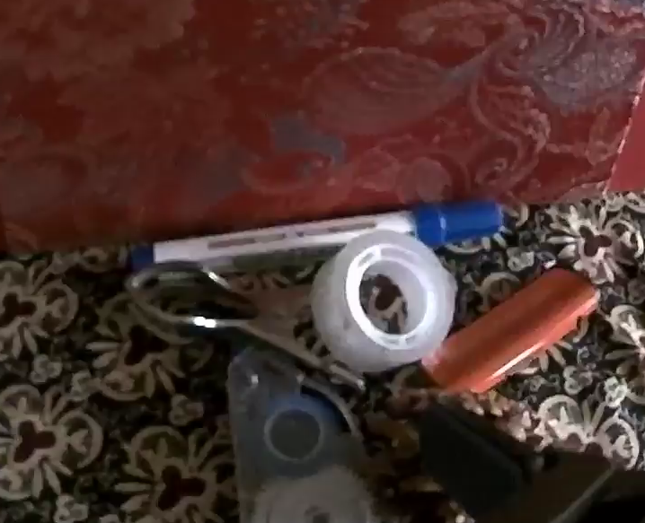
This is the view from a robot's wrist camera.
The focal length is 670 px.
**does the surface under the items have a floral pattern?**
Yes, it does.

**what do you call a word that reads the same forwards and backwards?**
A palindrome.

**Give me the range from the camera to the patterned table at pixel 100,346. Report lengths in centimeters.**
approximately 21.5cm

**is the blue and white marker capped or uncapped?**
The marker is capped.

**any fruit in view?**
No, none visible.

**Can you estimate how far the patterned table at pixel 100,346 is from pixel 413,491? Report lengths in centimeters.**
approximately 11.3cm

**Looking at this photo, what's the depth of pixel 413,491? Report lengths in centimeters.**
approximately 19.1cm

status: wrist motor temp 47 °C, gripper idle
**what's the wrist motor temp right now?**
47 °C

